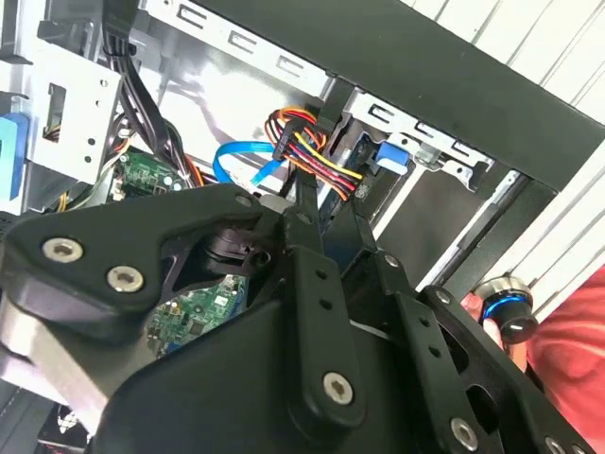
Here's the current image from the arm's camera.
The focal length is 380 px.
Seen from the camera, the point at column 425, row 334 lies at a depth of 0.087m.
The z-distance from the camera to the point at column 562, row 186 is 0.190m.
Comparing the point at column 481, row 177 with the point at column 377, row 96, the object at greater depth is the point at column 481, row 177.
From the lens, the point at column 590, row 323 is about 0.512m away.
The straight-line distance between the point at column 590, row 323 and the point at column 377, row 96 is 0.539m.
The segment joining the point at column 35, row 74 and the point at column 562, row 186 has a length of 0.260m.
